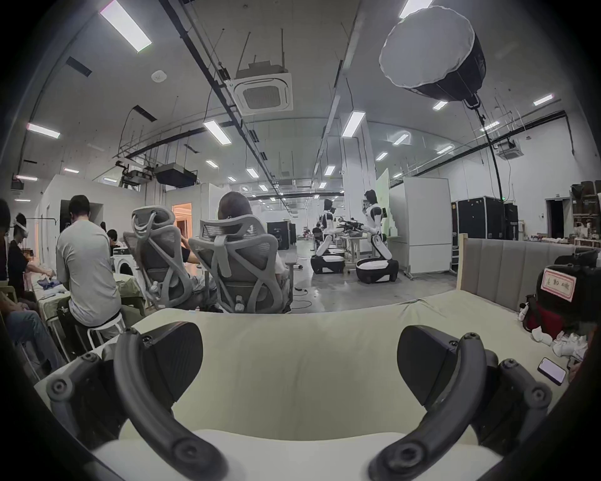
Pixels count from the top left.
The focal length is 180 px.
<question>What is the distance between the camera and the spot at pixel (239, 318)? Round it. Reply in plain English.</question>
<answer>About 0.8 meters.</answer>
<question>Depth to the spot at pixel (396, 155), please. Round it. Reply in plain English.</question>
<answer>The camera is 6.2 meters from the spot at pixel (396, 155).</answer>
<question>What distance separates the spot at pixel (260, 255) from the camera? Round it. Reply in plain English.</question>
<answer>Looks like 0.9 meters.</answer>
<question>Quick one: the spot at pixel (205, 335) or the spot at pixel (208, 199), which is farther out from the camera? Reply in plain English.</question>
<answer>It would be the spot at pixel (208, 199).</answer>
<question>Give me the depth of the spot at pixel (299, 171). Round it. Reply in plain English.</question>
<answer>Depth: 8.0 meters.</answer>
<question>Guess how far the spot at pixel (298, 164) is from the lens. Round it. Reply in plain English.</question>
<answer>Maybe 7.8 meters.</answer>
